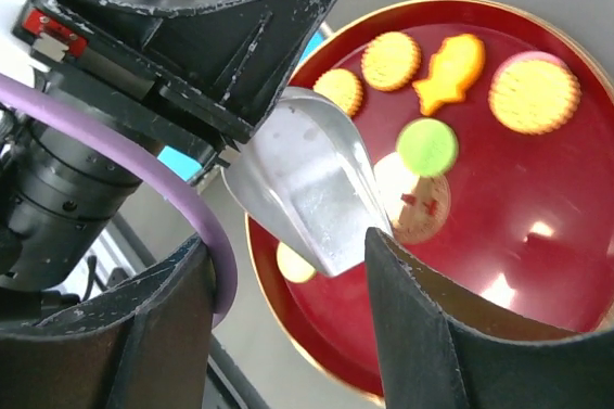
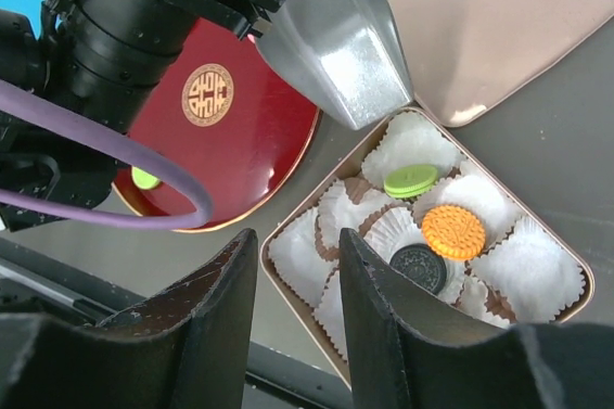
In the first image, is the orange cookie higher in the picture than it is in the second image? Yes
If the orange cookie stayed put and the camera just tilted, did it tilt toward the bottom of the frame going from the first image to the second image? No
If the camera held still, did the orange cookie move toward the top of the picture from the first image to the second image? No
